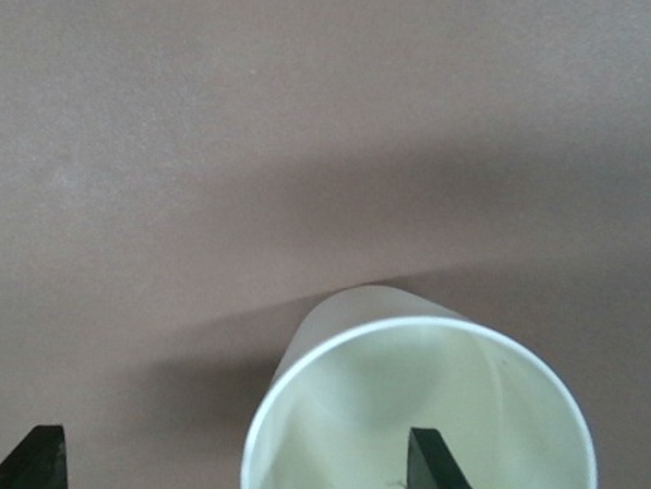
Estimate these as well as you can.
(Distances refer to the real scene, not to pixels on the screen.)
d(the point at (471,432), the point at (74,135)) - 16 cm
camera depth of the point at (333,227) - 20 cm
depth of the point at (411,347) - 21 cm
lens-to-point at (74,135) distance - 19 cm
sensor-to-point at (518,150) distance - 20 cm
the point at (278,201) observed depth - 20 cm
